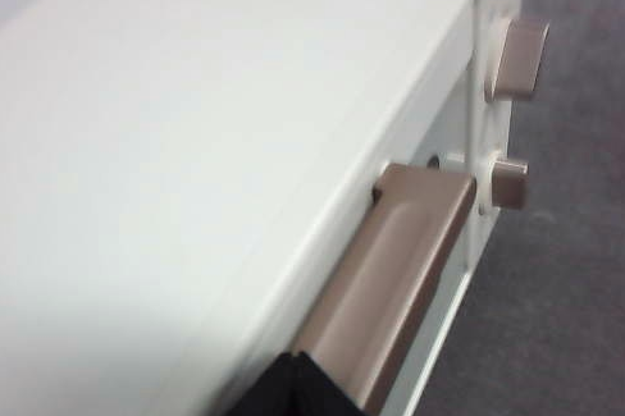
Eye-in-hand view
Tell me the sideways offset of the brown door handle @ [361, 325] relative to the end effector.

right by 1.6 cm

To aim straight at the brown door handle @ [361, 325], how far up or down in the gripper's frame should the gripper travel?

up by 0.3 cm

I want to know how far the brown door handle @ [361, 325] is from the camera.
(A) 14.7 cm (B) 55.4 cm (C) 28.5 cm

A

